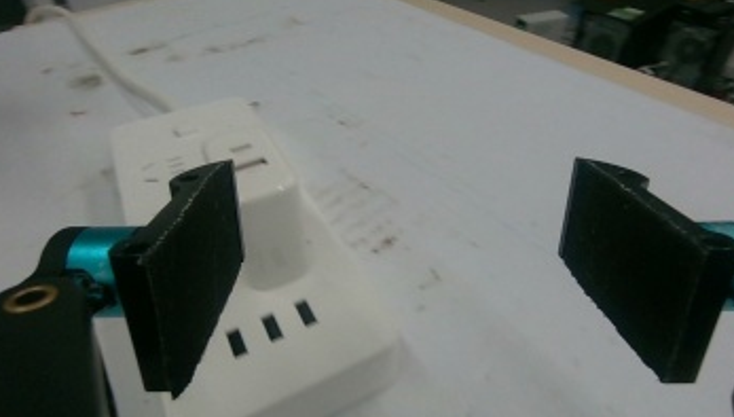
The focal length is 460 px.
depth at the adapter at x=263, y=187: 16.4 centimeters.
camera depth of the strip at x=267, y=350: 16.9 centimeters.
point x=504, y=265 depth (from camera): 23.7 centimeters.
